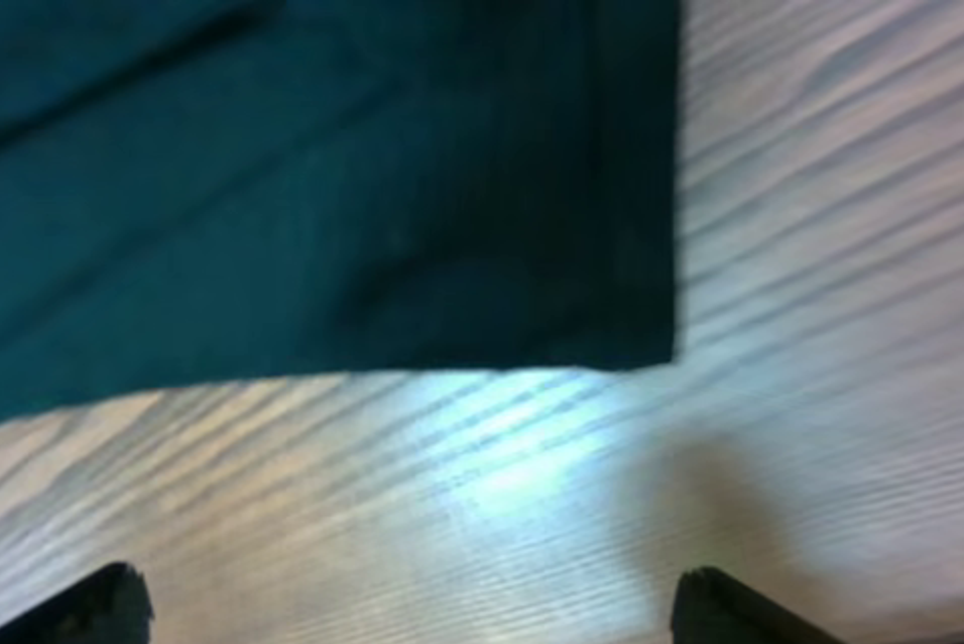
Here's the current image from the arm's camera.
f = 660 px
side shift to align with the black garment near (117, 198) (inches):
3 to the left
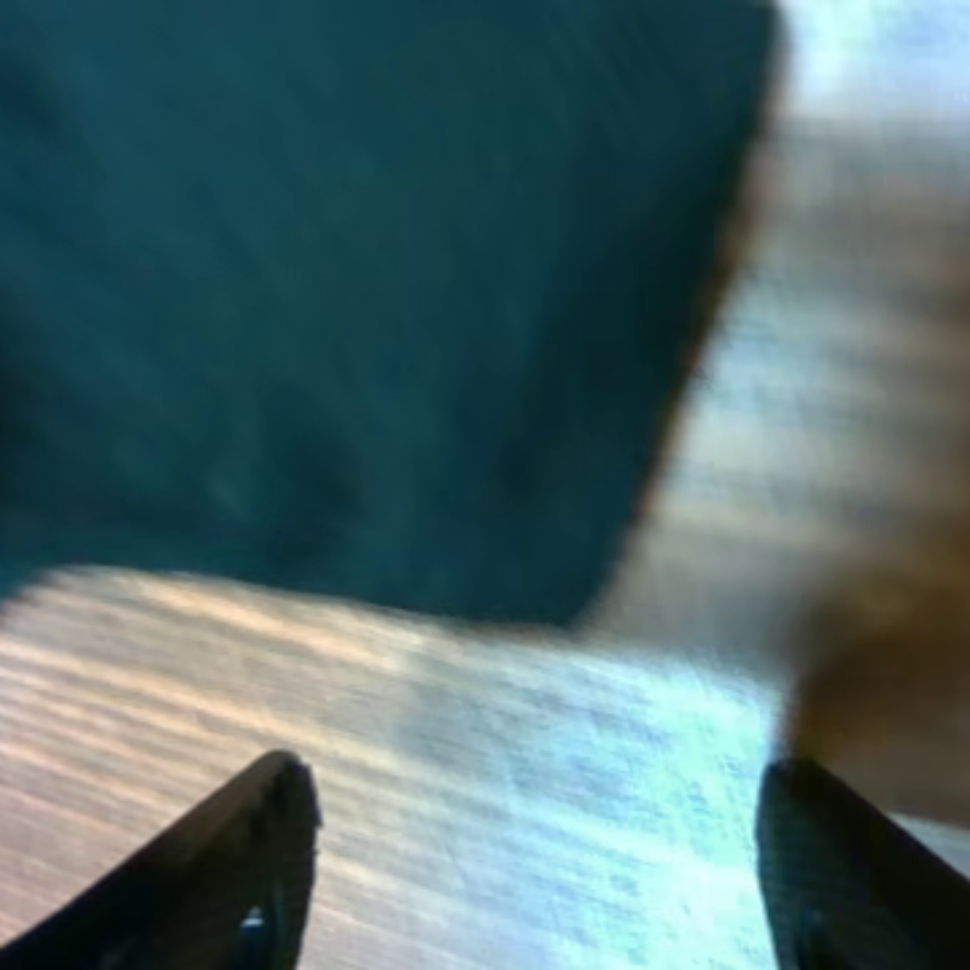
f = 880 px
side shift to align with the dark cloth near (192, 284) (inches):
2 to the left
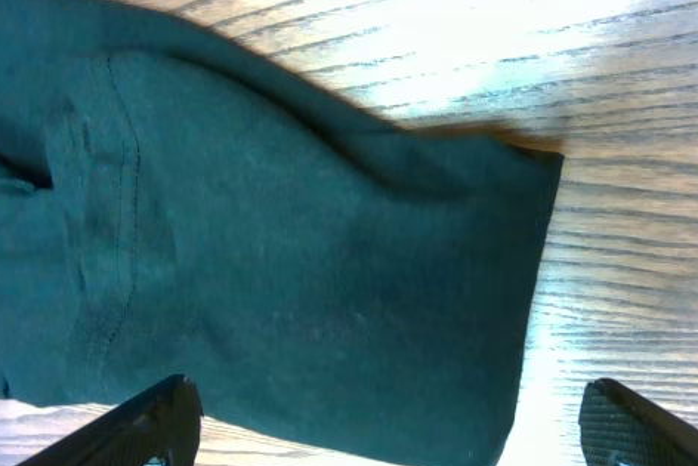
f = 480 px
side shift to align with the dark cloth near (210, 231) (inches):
3 to the left
